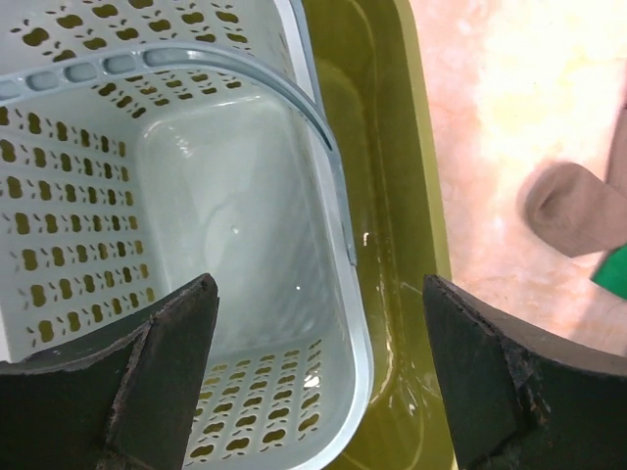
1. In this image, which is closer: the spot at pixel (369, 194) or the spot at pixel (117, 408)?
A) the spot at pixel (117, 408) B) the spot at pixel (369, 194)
A
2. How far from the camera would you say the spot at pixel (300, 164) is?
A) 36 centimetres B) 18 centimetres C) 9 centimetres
A
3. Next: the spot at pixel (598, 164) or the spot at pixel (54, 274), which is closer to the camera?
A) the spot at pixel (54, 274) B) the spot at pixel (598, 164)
A
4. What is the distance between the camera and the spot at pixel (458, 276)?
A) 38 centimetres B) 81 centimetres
A
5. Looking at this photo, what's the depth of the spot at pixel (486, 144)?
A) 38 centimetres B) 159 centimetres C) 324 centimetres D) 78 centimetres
A
